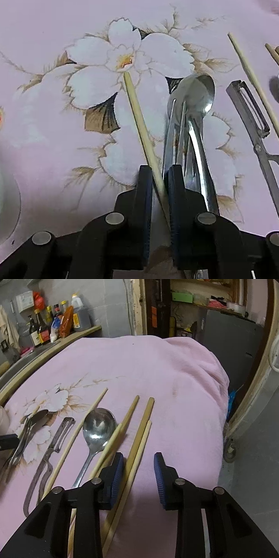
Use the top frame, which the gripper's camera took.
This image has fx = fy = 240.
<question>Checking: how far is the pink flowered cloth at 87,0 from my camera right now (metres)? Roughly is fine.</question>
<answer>0.19</answer>
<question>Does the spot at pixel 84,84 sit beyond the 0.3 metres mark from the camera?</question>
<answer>No.</answer>
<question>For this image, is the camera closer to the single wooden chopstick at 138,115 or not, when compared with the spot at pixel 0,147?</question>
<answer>No.</answer>
